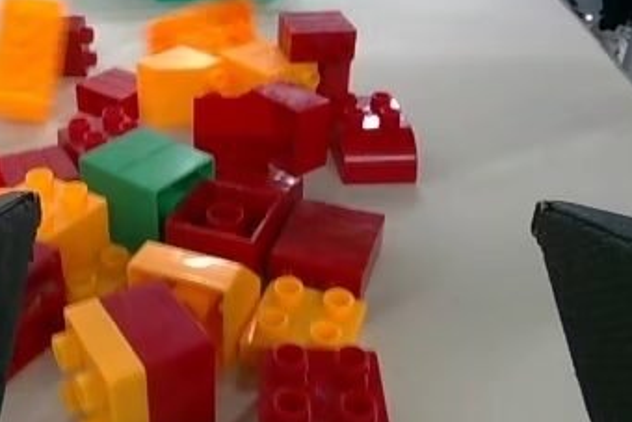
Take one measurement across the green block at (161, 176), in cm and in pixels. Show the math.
Real size ≈ 3.8 cm
Endpoints: (109, 203), (205, 155)
Size in the image = √((205 − 109)² + (203 − 155)²) = 107 px
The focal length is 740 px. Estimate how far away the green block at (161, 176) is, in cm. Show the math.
Depth = focal length × real size ÷ size in the image = 740 × 3.8 ÷ 107 = 26.3 cm
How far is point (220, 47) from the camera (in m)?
0.368
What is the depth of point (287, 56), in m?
0.350
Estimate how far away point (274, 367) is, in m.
0.188
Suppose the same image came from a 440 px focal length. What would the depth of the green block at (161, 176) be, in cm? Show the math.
Depth = focal length × real size ÷ size in the image = 440 × 3.8 ÷ 107 = 15.6 cm
